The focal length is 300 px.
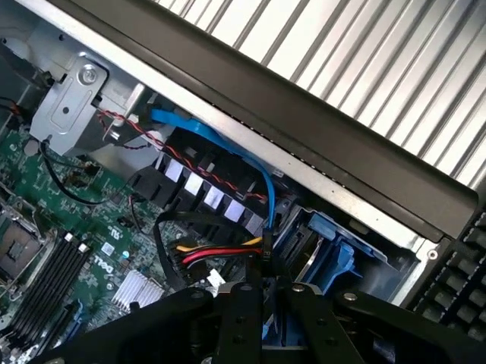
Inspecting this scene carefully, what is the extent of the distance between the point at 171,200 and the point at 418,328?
21.0 centimetres

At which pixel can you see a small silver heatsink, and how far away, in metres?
(140, 287), 0.330 metres

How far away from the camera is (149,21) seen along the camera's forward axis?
18.3cm

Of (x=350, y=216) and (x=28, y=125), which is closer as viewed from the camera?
(x=350, y=216)

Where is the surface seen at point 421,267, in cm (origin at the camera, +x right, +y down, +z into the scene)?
(9.7, 4.5, 16.0)

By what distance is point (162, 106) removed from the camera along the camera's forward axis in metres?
0.212

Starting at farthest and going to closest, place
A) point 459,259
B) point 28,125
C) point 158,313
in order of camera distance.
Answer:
1. point 28,125
2. point 459,259
3. point 158,313

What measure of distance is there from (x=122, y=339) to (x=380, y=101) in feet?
1.116

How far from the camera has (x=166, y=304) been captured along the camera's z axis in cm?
9.6

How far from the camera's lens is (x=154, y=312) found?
9.1cm

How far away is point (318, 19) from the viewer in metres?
0.343

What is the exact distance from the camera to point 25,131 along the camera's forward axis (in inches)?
14.24

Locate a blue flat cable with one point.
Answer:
[227,145]

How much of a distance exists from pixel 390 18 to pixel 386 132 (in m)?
0.132

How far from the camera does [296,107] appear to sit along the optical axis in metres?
0.170

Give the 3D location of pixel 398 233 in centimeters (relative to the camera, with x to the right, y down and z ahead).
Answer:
(8.5, 2.7, 16.1)

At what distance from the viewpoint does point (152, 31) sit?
18.2 centimetres

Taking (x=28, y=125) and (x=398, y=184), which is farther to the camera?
(x=28, y=125)

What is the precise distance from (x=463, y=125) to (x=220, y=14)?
303mm
